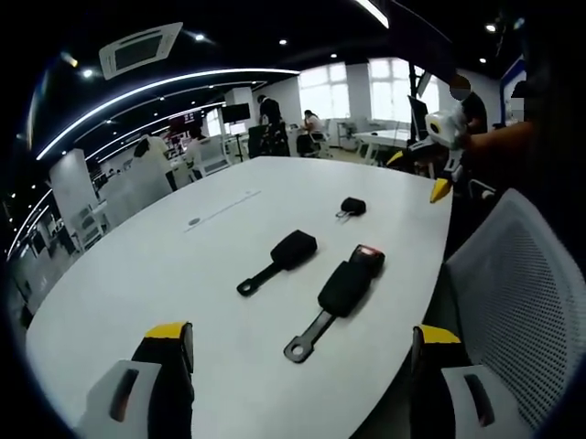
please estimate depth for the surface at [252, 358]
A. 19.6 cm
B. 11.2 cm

A

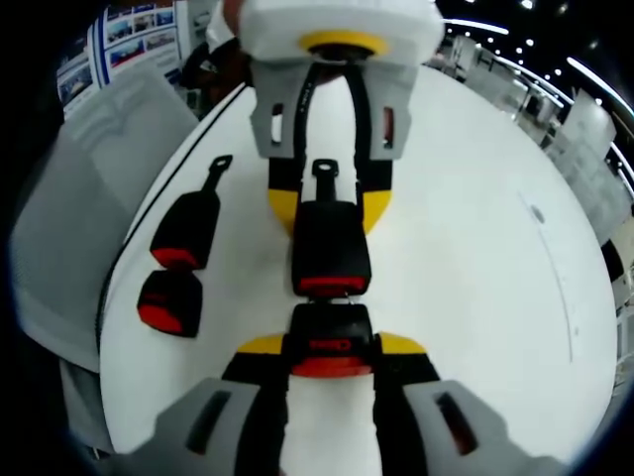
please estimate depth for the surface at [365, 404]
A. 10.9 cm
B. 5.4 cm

A

